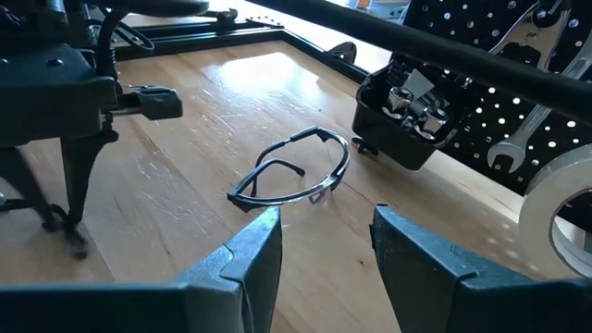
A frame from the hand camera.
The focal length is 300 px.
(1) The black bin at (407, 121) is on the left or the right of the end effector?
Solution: right
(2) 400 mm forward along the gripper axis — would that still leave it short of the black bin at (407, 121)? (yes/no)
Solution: no
